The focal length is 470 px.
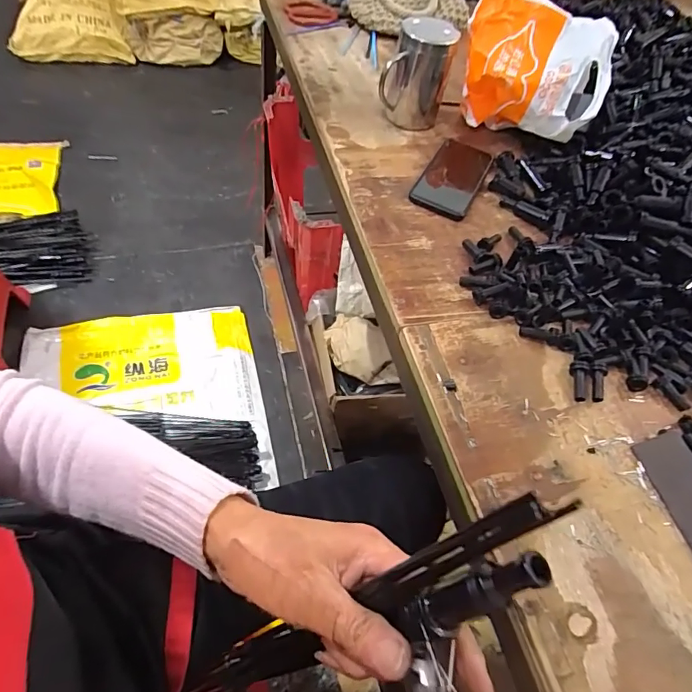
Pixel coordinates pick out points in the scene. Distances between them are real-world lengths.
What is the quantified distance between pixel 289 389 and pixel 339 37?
0.794 meters

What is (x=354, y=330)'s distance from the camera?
1.019 meters

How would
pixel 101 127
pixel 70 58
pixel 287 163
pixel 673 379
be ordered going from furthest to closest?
pixel 70 58 > pixel 101 127 > pixel 287 163 > pixel 673 379

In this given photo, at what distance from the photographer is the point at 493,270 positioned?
1.704 feet

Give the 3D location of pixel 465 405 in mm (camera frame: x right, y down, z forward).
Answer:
(109, 55, 427)

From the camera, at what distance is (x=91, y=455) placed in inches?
12.03

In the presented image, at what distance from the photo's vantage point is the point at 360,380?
3.397 feet

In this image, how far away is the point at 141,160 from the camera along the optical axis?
1.633 metres

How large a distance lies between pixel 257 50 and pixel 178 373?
1.518 metres

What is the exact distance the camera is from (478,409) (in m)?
0.426

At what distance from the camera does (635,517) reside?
0.386m

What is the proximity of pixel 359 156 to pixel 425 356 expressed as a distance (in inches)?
12.47

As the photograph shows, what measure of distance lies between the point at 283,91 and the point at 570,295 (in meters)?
0.869

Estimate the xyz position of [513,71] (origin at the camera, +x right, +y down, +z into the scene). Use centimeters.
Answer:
(21.7, -35.6, 60.7)

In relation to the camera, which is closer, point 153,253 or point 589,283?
point 589,283

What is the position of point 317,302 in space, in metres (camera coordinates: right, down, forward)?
(-0.068, -0.103, 1.100)

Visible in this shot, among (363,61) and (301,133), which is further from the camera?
(301,133)

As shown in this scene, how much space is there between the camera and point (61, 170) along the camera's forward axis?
5.066 ft

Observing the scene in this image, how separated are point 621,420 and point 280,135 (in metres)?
0.939

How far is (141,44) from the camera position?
6.226ft

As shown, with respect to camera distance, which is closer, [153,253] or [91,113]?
[153,253]

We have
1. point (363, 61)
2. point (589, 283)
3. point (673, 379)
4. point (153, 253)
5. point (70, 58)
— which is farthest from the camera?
point (70, 58)

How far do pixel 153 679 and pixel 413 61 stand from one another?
2.390ft
